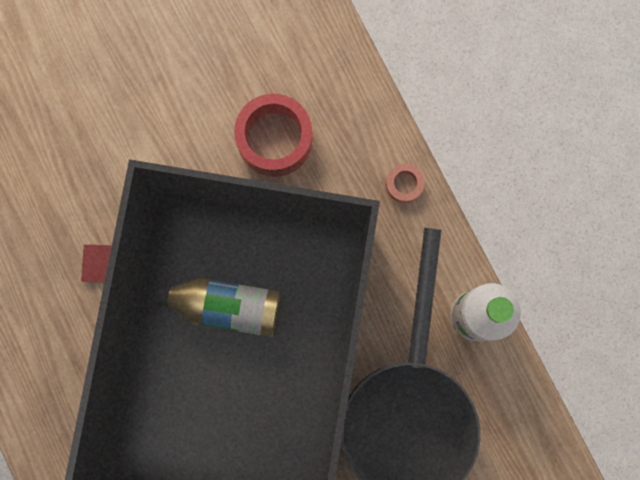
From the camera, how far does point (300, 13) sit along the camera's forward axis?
4.078 feet

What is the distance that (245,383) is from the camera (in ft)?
3.85

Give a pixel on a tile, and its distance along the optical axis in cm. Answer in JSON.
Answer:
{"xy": [95, 262], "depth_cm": 118.6}

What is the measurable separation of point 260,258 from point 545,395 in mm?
422

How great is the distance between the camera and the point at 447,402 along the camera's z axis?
3.838 feet

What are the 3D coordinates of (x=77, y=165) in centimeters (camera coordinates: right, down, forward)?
(-33.3, -10.2, 121.3)

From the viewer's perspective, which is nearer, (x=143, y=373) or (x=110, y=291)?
(x=110, y=291)

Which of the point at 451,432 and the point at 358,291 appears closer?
the point at 358,291

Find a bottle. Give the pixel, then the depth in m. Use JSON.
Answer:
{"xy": [223, 305], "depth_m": 1.126}

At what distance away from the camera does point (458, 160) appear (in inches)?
85.60

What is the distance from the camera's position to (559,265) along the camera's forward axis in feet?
7.03

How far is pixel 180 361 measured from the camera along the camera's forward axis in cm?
117.6

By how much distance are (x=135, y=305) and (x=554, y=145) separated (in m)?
1.34

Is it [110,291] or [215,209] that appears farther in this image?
[215,209]

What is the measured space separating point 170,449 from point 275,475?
0.14 m

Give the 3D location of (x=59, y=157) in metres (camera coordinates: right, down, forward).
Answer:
(-0.358, -0.113, 1.215)

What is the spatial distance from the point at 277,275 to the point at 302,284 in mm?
36

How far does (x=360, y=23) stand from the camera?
1.24m

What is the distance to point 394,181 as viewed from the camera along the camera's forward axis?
1212 millimetres
